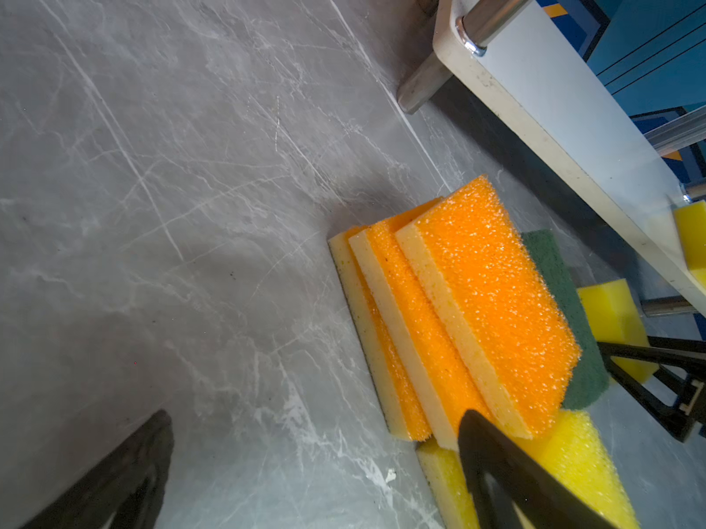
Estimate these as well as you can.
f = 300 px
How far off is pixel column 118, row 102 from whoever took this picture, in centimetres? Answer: roughly 13.5 cm
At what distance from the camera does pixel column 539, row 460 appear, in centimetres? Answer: roughly 15.2 cm
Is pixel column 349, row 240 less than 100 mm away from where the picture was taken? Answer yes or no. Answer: no
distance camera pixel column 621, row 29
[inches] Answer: roughly 20.3 in
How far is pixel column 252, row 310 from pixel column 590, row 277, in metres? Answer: roughly 0.419 m
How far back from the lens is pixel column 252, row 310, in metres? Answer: roughly 0.149 m
